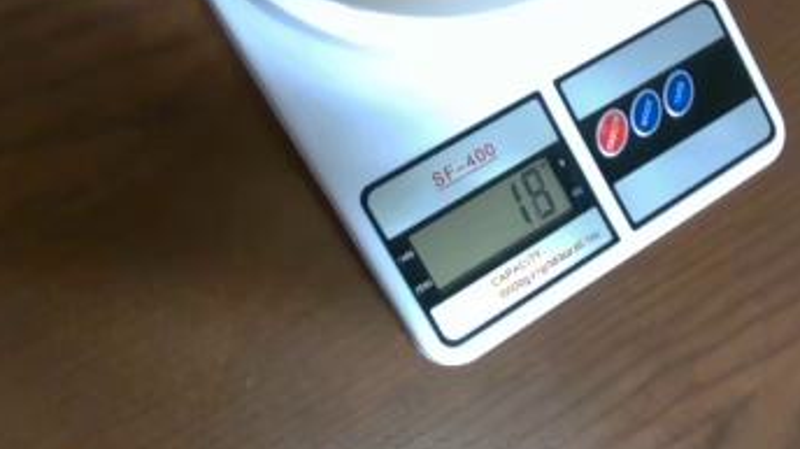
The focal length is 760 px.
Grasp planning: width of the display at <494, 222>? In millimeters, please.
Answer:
19 millimeters or so.
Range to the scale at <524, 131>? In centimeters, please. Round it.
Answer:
I'd say 24 centimeters.
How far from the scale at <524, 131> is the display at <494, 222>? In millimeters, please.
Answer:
approx 30 millimeters
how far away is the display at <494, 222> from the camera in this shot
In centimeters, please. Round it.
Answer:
It's 23 centimeters away.
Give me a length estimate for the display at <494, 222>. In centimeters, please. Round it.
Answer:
5 centimeters, roughly.
